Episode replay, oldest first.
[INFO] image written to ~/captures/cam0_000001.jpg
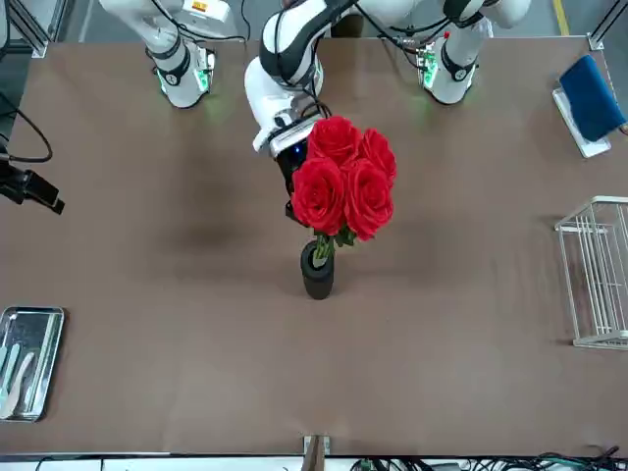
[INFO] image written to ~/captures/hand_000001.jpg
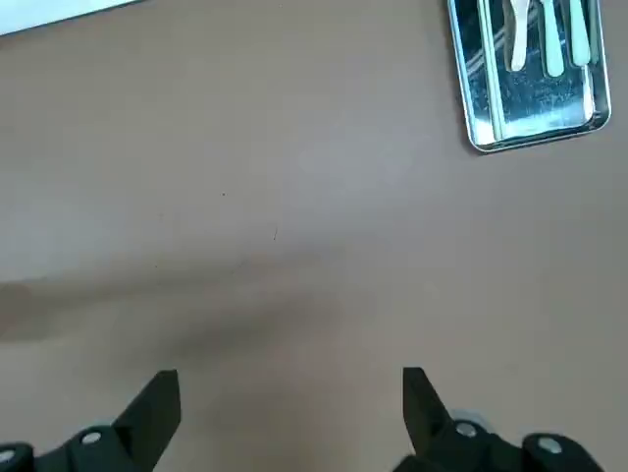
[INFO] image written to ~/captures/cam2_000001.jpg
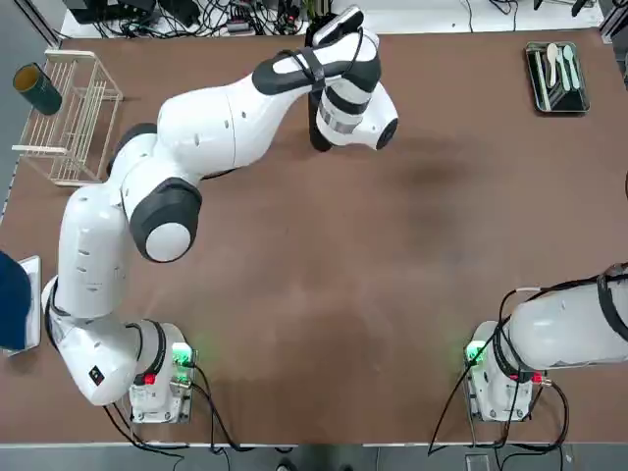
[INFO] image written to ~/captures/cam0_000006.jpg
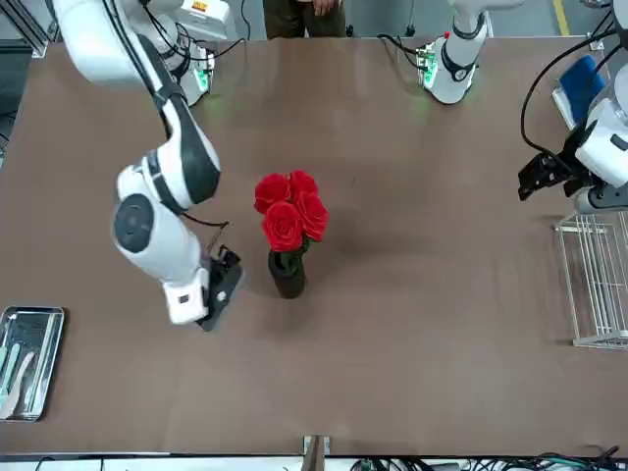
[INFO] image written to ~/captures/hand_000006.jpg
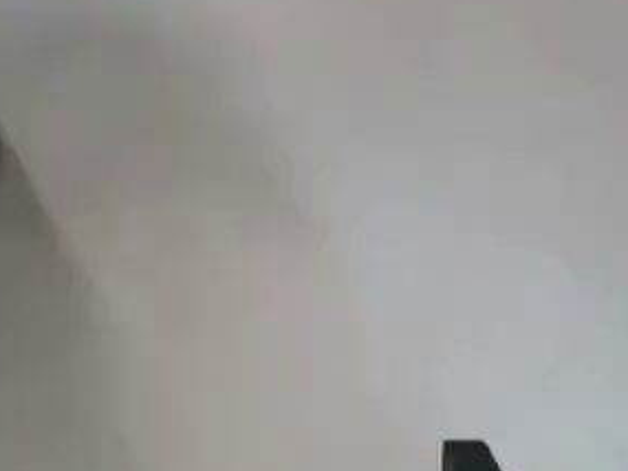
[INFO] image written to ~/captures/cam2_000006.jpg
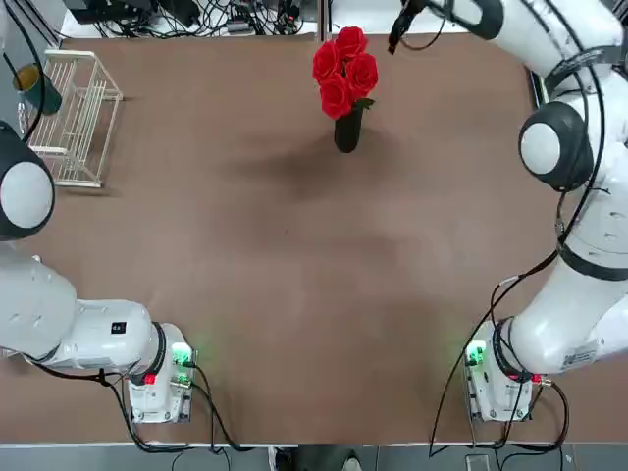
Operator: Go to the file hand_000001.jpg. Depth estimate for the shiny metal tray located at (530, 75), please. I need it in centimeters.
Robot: 54.6 centimetres
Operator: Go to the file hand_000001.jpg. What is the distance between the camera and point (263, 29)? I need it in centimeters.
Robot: 55.4 centimetres
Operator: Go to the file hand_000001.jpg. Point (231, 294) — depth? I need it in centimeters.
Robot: 58.7 centimetres
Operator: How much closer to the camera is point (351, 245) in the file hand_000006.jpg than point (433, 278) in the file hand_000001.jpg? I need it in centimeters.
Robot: 15.2 centimetres
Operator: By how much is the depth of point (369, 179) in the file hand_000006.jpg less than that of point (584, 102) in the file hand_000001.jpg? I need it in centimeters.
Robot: 12.5 centimetres
